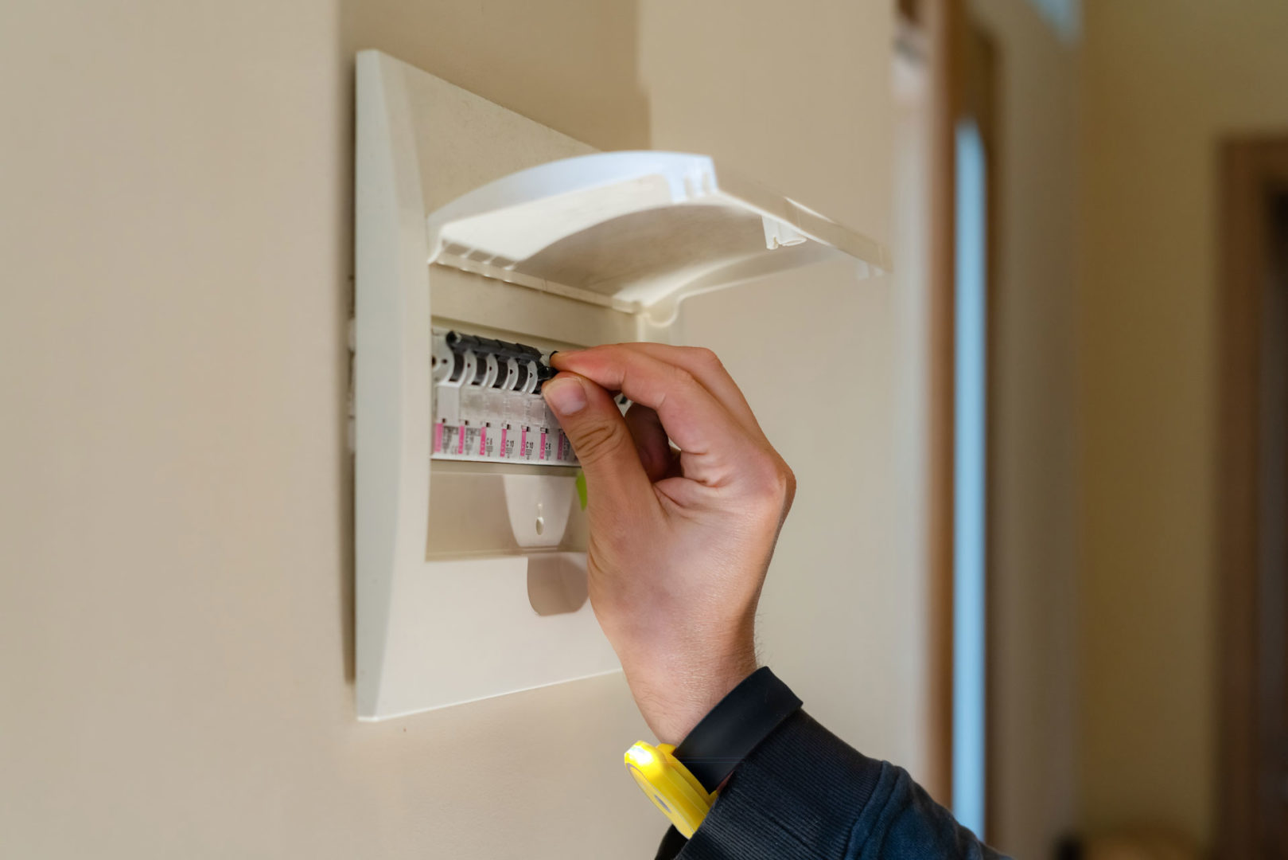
In this image, which is closer: the surface at (x=471, y=557) or the surface at (x=12, y=428)? Format: JSON -> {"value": "surface at (x=12, y=428)"}
In this image, which is closer: the surface at (x=177, y=184) or the white plastic housing? Format: JSON -> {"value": "surface at (x=177, y=184)"}
How much distance separates the camera from the yellow wristwatch at (x=710, y=749) in centimeters? Format: JSON -> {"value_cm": 57.3}
How far from the camera would you say the surface at (x=313, y=613) is in centimeters? Format: JSON -> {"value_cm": 51.2}
What distance is there between the white plastic housing at (x=540, y=289) and the yellow wristwatch at (x=710, y=749) in centimeters? Format: JSON -> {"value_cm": 18.5}
